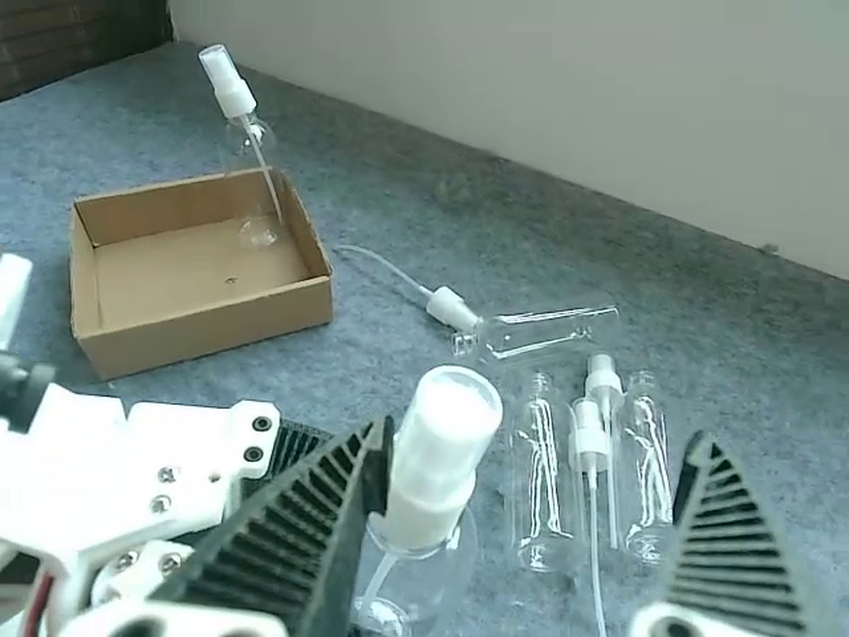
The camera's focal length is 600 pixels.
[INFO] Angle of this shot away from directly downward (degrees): 44
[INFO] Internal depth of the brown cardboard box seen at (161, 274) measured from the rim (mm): 41
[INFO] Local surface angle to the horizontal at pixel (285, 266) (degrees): 0
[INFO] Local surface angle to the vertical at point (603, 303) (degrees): 90
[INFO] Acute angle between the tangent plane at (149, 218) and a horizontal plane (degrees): 89
